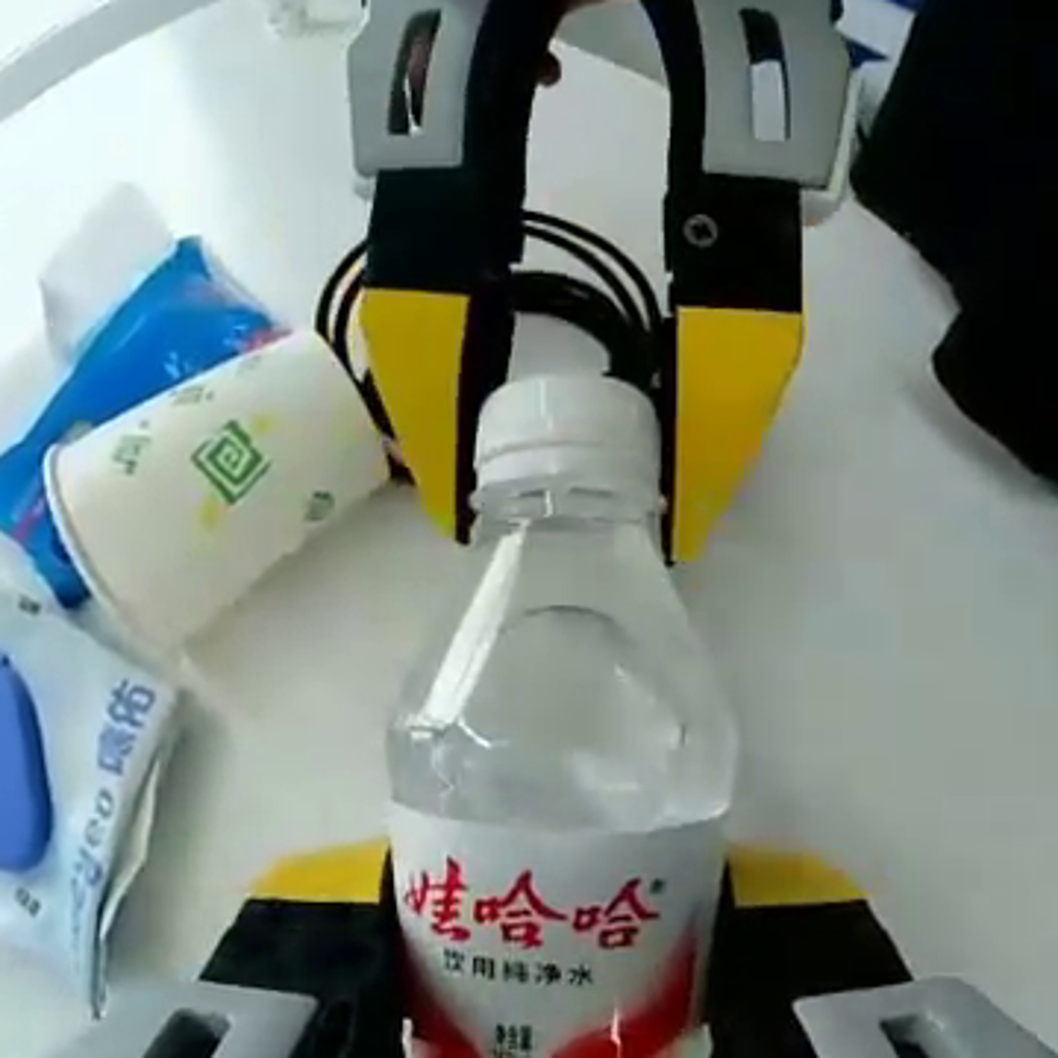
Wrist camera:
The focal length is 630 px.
Query: Real-world size check: the paper cup or the white cap located at (565,424), which is smaller?
Result: The white cap.
Query: Express, in the camera's frame, the shift needed to bring the blue packet located at (186,321) to the location of the white cap located at (565,424): left/right, up/down, forward/back. Give it in cm.
Result: Right by 14.1 cm; down by 6.5 cm; back by 9.2 cm.
Query: which way does the paper cup need to move to get to the white cap located at (565,424)? left or right?
Result: Right.
